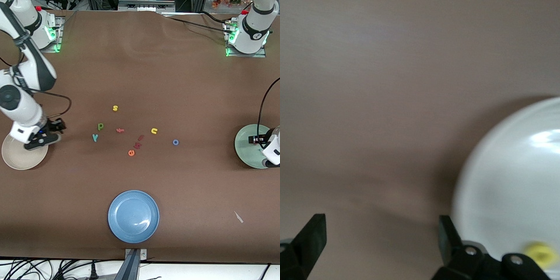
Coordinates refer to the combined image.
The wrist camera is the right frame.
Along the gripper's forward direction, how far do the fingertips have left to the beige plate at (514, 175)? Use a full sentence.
Depth-wise, along the approach, the beige plate at (514, 175) lies in front of the fingers by 1.9 inches.
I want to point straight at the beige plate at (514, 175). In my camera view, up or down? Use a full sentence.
For pointing at the beige plate at (514, 175), the required shift in the wrist image is up.
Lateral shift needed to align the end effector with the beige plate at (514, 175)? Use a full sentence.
Measured left/right from the fingertips, the beige plate at (514, 175) sits 4.7 inches right.
